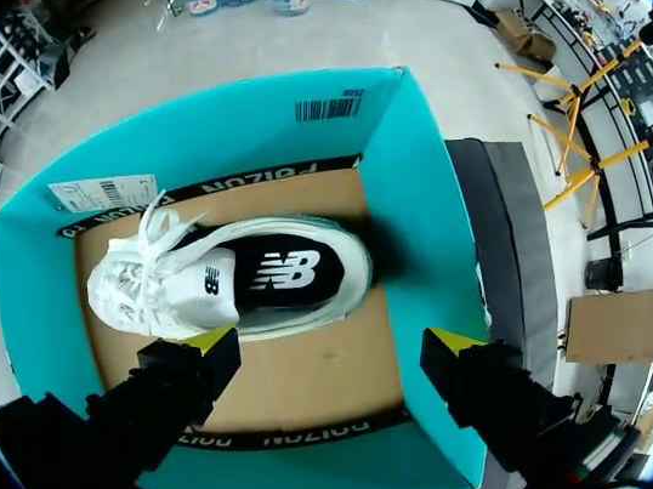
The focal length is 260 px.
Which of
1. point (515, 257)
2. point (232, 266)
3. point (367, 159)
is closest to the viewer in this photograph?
point (232, 266)

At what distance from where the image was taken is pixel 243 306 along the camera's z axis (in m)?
0.194

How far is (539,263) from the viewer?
0.279 metres

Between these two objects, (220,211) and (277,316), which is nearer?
(277,316)

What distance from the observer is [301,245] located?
202mm

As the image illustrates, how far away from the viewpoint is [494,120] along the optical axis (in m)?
1.201

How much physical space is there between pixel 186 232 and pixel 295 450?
0.226 meters

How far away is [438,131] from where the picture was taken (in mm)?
109

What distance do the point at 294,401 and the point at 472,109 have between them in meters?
1.645

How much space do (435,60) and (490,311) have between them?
5.526 ft

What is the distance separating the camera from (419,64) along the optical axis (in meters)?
1.210

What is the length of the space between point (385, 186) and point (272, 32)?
1.658 meters

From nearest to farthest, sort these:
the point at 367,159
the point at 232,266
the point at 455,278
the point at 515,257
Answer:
1. the point at 455,278
2. the point at 232,266
3. the point at 367,159
4. the point at 515,257

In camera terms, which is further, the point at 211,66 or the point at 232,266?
the point at 211,66

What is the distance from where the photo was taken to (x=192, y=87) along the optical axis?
108.6 centimetres

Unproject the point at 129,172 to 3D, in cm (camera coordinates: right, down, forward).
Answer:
(-15.5, -5.5, 15.0)

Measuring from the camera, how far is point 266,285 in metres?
0.199

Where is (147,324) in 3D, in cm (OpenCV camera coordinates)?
(-14.5, 6.6, 16.2)

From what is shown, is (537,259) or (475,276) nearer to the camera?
(475,276)

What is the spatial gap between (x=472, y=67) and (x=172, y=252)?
79.76 inches

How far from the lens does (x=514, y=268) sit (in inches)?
10.77

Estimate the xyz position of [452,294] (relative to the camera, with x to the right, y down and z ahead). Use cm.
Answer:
(6.9, 2.8, 12.7)

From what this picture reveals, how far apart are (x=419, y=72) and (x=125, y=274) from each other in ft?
5.401
